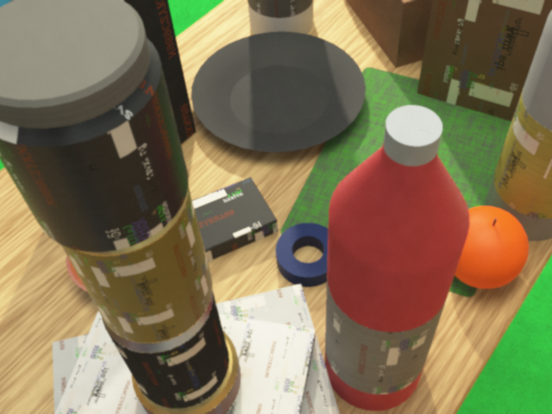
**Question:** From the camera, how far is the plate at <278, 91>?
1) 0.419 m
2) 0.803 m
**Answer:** 2

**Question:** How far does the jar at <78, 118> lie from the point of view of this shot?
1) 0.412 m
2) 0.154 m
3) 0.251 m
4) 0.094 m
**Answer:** 3

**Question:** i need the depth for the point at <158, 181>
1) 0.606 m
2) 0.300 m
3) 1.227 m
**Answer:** 2

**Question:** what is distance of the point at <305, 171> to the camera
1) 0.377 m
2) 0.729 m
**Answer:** 2

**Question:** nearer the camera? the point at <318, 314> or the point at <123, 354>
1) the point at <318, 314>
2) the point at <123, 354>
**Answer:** 2

